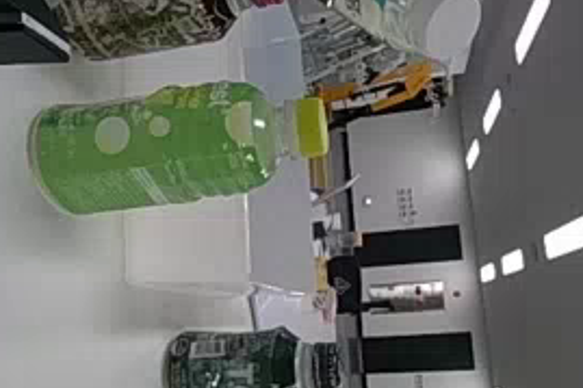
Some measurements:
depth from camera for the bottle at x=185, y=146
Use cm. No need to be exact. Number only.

23

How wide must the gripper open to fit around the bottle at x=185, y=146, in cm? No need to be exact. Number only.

6

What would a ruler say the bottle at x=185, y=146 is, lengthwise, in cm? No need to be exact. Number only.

15

